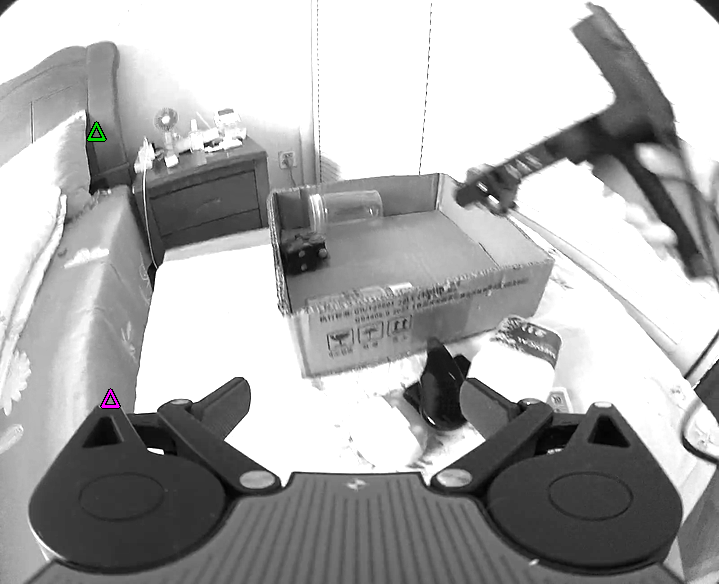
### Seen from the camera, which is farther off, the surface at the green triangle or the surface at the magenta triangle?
The surface at the green triangle.

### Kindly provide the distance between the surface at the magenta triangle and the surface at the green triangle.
Approx. 1.014 metres.

